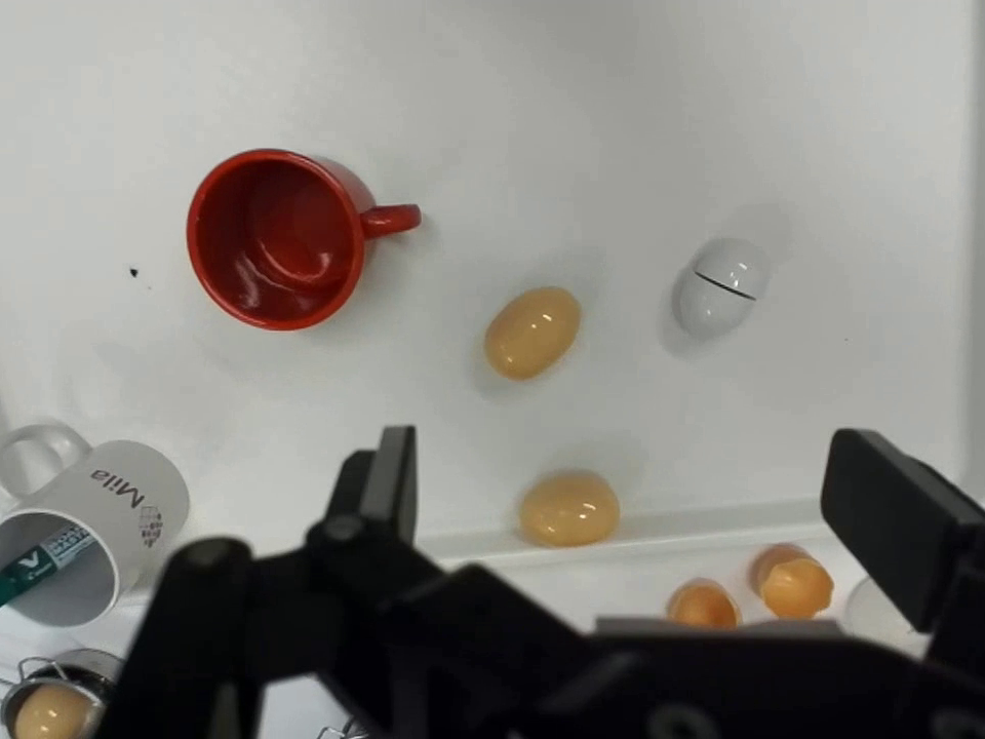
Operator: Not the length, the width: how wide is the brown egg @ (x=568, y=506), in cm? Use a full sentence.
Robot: Width-wise, the brown egg @ (x=568, y=506) comes in at 6.3 centimeters.
